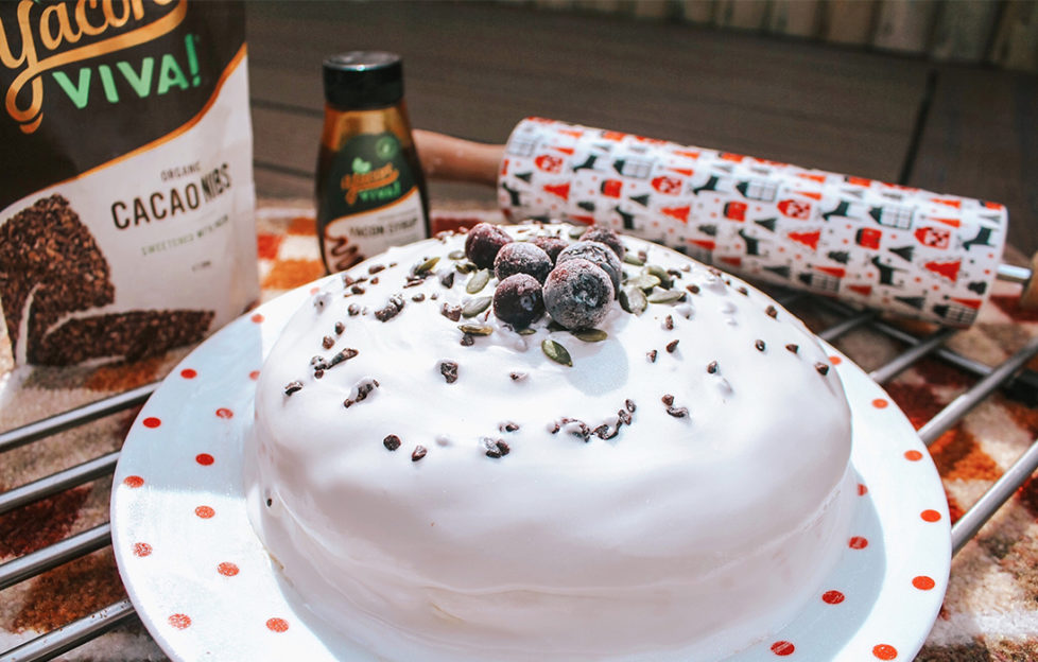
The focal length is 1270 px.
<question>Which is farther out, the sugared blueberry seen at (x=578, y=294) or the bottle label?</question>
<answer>the bottle label</answer>
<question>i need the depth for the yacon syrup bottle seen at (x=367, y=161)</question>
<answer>57.5cm</answer>
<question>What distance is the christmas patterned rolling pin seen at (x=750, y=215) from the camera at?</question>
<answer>59.2cm</answer>
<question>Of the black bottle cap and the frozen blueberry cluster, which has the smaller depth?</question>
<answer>the frozen blueberry cluster</answer>
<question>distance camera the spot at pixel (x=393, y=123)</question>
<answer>57.4cm</answer>
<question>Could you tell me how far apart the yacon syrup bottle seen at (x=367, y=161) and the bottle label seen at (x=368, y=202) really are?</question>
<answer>1.9cm</answer>
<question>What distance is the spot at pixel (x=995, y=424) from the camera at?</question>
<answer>54.0cm</answer>
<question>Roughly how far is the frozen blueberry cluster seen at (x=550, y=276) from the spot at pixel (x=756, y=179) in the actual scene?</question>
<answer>21.4cm</answer>
